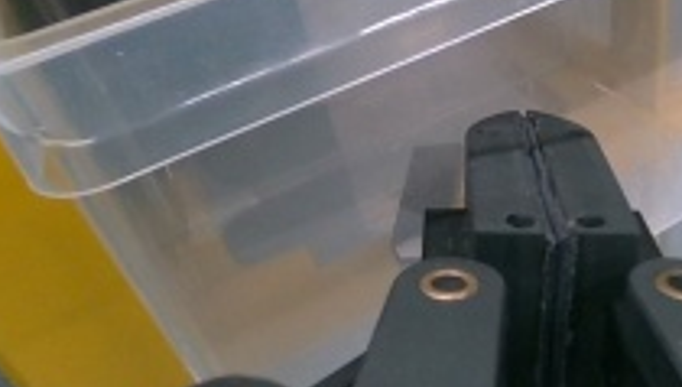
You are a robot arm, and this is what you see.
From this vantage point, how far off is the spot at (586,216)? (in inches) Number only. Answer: 3.2
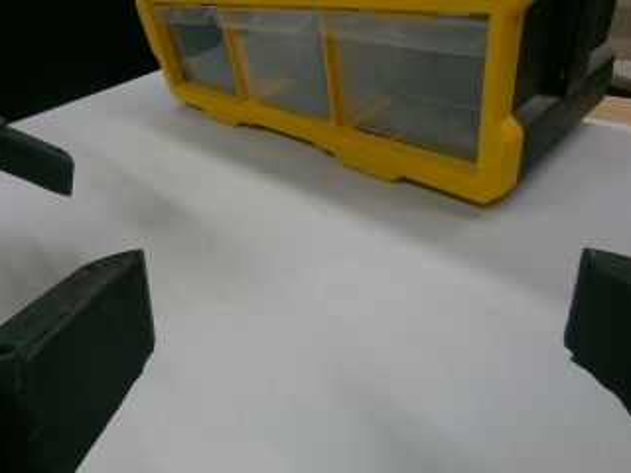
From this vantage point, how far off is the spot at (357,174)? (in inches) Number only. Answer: 12.1
